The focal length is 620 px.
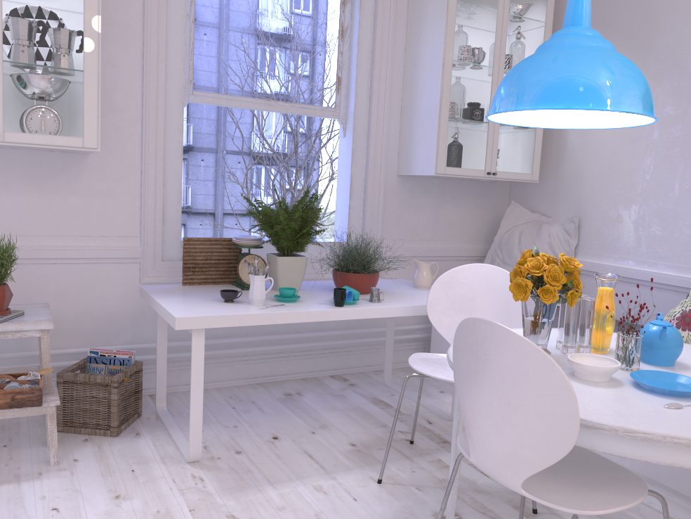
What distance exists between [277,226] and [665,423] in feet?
6.19

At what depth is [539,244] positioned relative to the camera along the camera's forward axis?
3944mm

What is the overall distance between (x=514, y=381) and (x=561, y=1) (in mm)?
3319

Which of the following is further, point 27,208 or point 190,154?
point 190,154

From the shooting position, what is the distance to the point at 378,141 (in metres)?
3.82

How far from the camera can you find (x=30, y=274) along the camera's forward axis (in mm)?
3013

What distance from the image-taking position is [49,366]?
2573 mm

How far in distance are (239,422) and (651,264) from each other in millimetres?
2346

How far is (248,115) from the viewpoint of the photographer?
685 centimetres

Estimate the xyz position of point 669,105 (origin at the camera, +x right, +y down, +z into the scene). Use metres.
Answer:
(1.73, -0.82, 3.31)

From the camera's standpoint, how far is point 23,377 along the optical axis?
2.48 meters

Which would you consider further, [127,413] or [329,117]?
[329,117]

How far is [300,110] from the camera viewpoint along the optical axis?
12.2 feet

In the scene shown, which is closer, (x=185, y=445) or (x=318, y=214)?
(x=185, y=445)

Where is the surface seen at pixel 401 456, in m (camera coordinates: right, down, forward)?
(0.24, 0.85, 2.68)

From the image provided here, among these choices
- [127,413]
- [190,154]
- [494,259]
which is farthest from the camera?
[190,154]

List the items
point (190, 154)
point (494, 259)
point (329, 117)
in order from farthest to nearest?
point (190, 154) → point (494, 259) → point (329, 117)

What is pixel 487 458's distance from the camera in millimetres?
1532

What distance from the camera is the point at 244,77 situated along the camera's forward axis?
11.6ft

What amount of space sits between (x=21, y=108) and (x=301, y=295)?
1426mm

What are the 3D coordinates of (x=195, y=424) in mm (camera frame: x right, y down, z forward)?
(-596, 655, 2475)

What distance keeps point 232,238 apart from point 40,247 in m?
0.91

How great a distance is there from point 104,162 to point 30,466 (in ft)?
4.78
